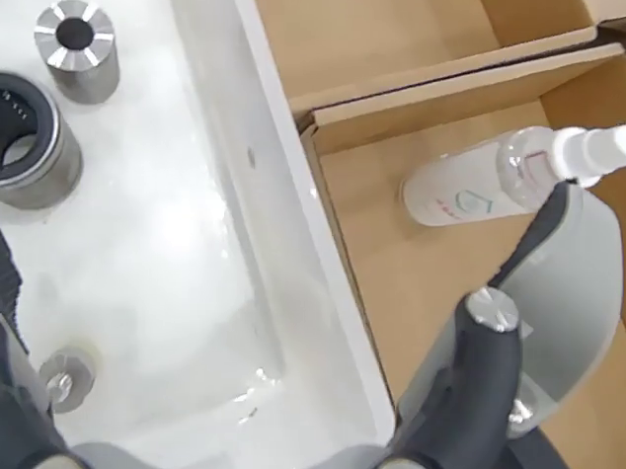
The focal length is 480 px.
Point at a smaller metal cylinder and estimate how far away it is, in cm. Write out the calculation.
Location: (73, 31)
Edges: (49, 67), (115, 34)
Size in the image = sqrt((115 - 49)**2 + (67 - 34)**2) = 74 px
Real size ~ 3.5 cm
Distance = focal length * real size / size in the image = 480 * 3.5 / 74 = 22.7 cm
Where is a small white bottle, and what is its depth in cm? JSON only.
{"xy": [508, 176], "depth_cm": 21.0}
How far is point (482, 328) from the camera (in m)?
0.08
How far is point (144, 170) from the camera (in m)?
0.27
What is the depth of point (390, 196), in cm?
29.7
